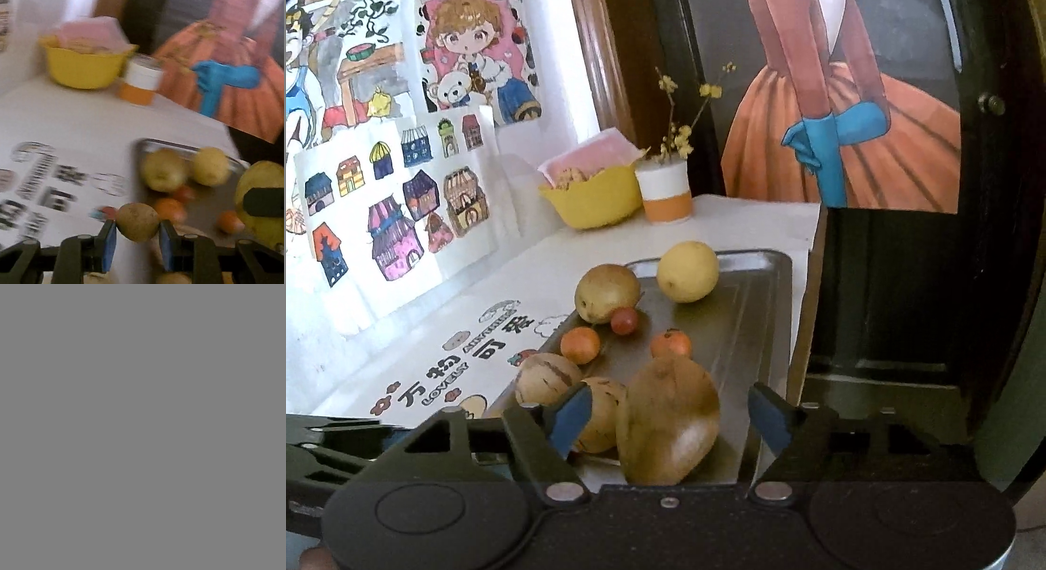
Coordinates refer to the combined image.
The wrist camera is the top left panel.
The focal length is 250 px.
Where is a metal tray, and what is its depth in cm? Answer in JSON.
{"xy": [206, 193], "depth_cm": 34.7}
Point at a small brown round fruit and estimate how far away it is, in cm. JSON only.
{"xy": [138, 218], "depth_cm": 14.8}
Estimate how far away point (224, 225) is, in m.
0.281
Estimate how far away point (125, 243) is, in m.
0.238
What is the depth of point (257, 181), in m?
0.165
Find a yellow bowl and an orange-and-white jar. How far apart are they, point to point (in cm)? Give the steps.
Yellow bowl: at (82, 67), depth ≈ 46.3 cm
Orange-and-white jar: at (140, 80), depth ≈ 50.7 cm
Difference in the image plane ≈ 11.9 cm
Depth difference = 50.7 − 46.3 = 4.4 cm
Total distance = √(difference in the image plane² + depth difference²) = √(11.9² + 4.4²) = 12.7 cm
